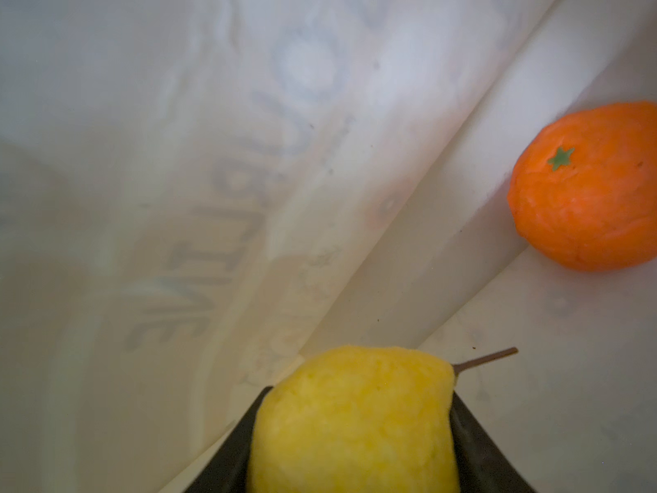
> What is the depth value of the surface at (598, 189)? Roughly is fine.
10 centimetres
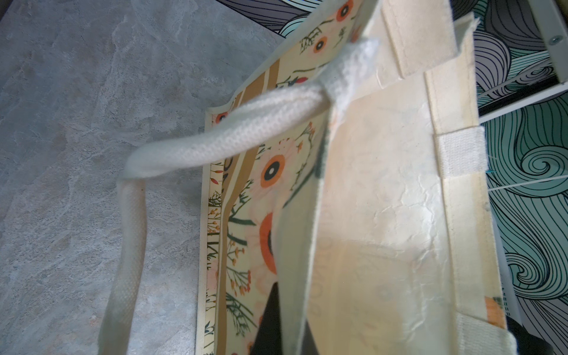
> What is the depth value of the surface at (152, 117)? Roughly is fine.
32 centimetres
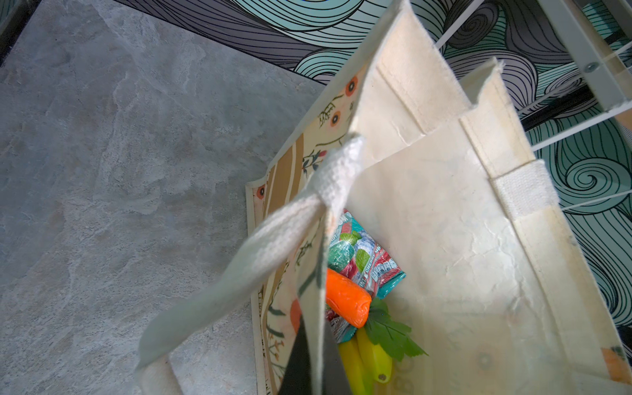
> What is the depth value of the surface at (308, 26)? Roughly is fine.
46 centimetres
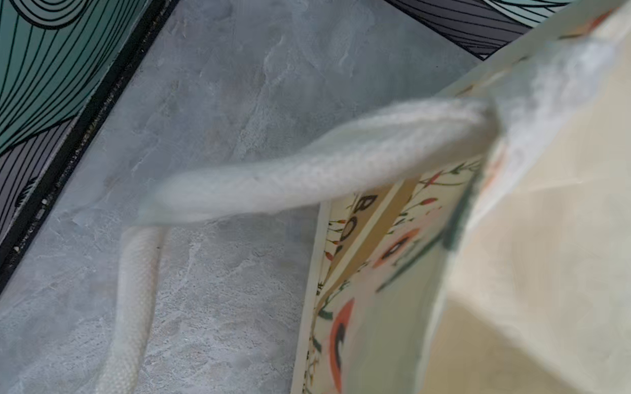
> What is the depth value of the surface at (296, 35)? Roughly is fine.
47 centimetres
